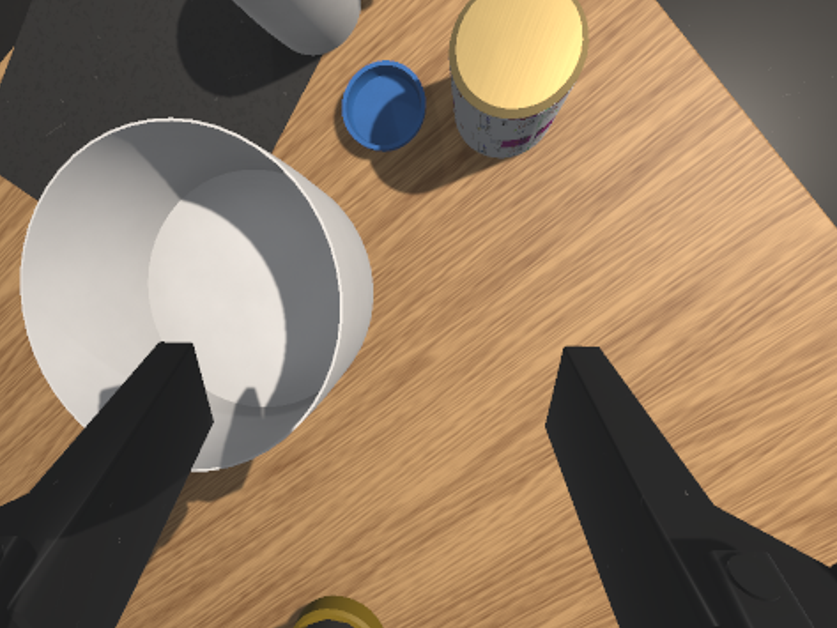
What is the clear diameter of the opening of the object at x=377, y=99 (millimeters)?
about 58 mm

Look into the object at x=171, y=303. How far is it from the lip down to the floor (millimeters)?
about 118 mm

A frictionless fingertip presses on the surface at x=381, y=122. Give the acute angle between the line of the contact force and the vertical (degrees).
about 0 degrees

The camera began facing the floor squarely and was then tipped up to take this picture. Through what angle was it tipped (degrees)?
about 9 degrees

